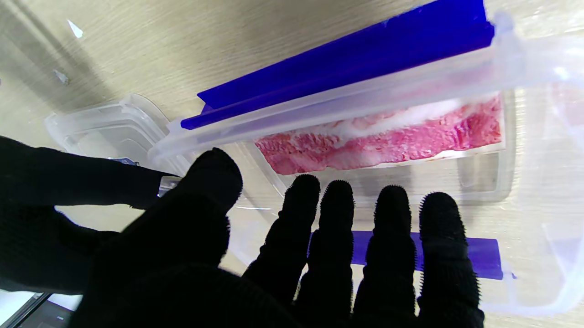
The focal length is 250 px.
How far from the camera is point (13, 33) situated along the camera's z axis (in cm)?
20.9

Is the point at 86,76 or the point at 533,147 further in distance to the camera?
the point at 86,76

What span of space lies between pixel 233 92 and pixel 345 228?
111 mm

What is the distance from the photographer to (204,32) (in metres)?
0.149

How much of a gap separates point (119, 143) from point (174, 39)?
0.528 ft

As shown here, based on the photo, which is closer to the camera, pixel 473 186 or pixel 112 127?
pixel 473 186

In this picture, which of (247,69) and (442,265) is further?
(247,69)

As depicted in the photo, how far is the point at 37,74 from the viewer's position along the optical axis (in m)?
0.235

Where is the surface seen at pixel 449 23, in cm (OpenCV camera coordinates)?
(6.4, -6.0, 10.5)

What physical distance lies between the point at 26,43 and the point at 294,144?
0.254m

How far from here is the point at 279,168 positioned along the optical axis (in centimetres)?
20.1

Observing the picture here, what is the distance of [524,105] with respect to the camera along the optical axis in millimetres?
121

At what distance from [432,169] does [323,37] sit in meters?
0.106

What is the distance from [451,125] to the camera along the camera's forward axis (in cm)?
13.2

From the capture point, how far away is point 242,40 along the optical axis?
14.4cm

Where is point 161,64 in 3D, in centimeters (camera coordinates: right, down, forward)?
(-9.7, -7.1, 17.6)

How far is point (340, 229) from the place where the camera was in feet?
0.384

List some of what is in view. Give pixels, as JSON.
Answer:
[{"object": "clear box", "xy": [484, 182]}]
